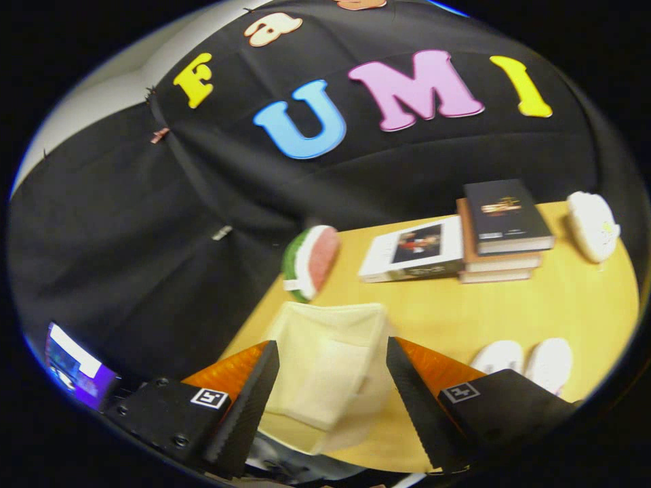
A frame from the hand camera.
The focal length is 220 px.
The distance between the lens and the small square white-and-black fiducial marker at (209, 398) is 58 mm.
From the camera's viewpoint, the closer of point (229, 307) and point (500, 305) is point (500, 305).
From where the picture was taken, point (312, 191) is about 830 mm away.
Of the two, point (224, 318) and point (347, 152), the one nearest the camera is point (347, 152).
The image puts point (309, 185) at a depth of 821 mm.
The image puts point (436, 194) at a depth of 671 mm.
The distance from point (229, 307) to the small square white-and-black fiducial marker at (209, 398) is 994 mm.
